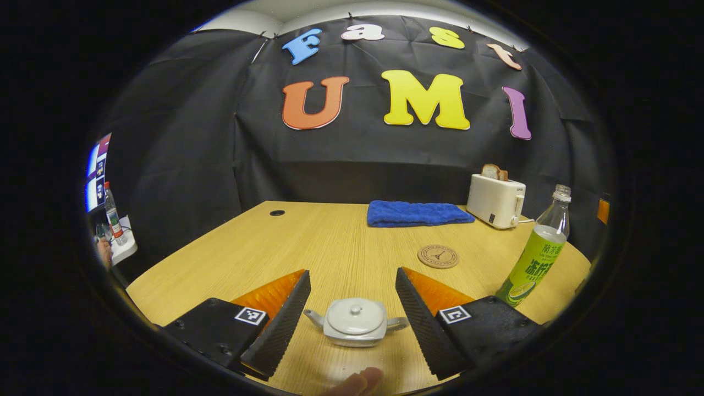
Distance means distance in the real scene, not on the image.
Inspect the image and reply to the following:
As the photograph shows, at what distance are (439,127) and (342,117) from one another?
36.2 centimetres

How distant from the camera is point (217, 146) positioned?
1.965ft

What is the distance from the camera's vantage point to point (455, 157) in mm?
527

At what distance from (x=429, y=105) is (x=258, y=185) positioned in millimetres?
796

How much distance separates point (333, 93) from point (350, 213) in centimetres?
54.3

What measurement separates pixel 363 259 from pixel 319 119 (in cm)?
59.1

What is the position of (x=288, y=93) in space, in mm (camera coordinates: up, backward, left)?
(556, -604, 280)

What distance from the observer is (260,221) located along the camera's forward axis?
48.2 cm

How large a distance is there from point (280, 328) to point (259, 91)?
3.160ft

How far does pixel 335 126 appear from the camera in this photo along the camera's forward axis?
1.968 ft

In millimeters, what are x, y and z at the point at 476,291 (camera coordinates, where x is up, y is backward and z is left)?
(-156, -188, -194)

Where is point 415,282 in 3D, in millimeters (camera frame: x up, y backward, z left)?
(-69, -116, -49)

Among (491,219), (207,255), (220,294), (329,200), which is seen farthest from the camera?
(329,200)

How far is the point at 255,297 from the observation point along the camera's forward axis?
0.086 metres

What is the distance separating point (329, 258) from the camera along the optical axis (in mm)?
315

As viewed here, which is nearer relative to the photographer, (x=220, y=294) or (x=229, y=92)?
(x=220, y=294)

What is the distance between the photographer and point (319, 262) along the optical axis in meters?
0.304

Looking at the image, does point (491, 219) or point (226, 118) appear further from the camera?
point (226, 118)

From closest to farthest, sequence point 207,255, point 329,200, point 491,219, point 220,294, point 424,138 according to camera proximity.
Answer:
point 220,294 → point 207,255 → point 491,219 → point 424,138 → point 329,200

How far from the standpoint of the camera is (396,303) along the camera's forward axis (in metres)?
0.197

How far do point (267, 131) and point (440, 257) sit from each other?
79.4 centimetres

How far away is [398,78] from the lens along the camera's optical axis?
503 mm
